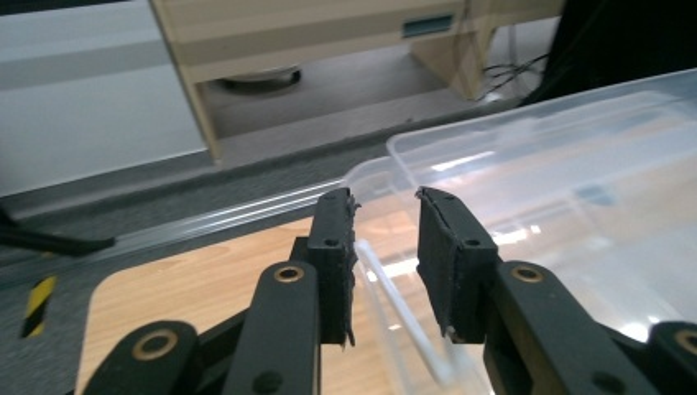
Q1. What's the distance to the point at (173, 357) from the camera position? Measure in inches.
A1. Close to 2.1 in.

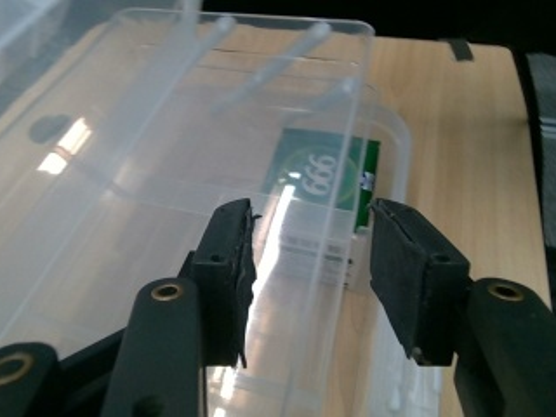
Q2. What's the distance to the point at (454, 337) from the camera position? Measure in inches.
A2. Close to 3.0 in.

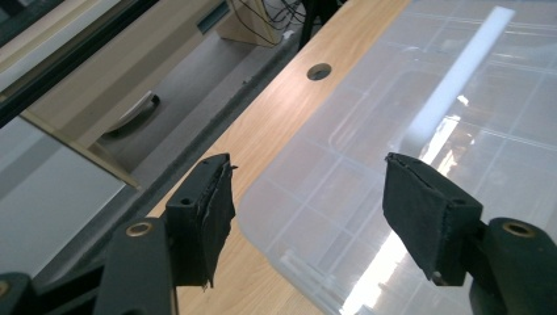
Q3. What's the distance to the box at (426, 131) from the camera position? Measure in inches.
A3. Close to 5.9 in.

